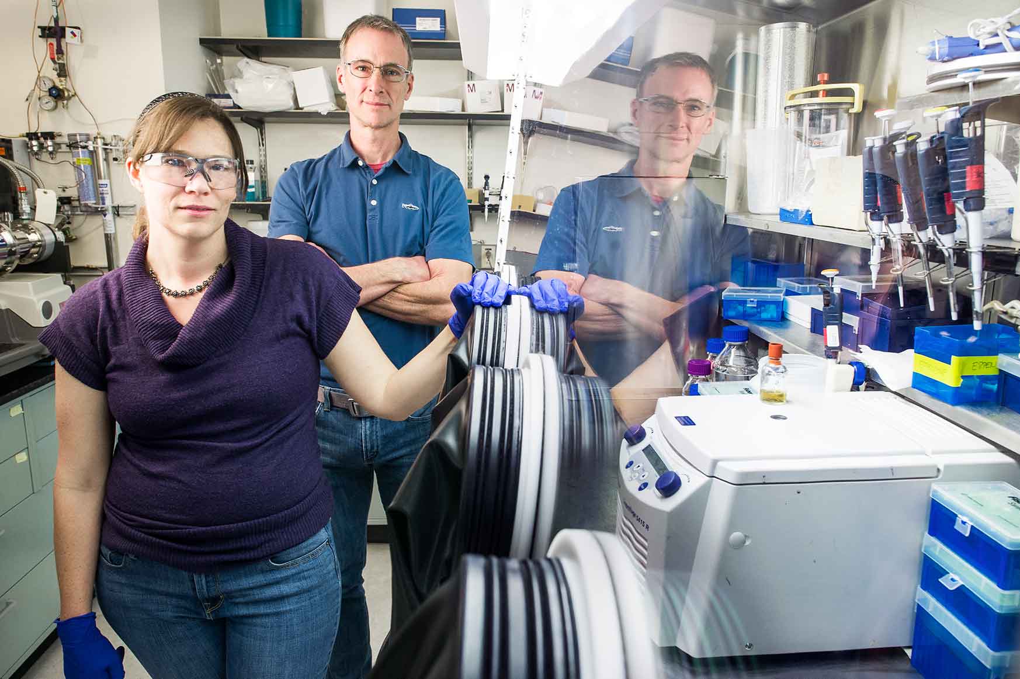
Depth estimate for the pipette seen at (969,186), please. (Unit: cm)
86.7 cm.
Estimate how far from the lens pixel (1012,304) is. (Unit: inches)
36.8 in.
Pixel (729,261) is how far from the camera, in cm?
105.3 cm.
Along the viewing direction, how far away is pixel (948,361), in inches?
38.3 in.
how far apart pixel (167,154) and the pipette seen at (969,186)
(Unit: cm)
88.4 cm.
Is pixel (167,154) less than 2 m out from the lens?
Yes.
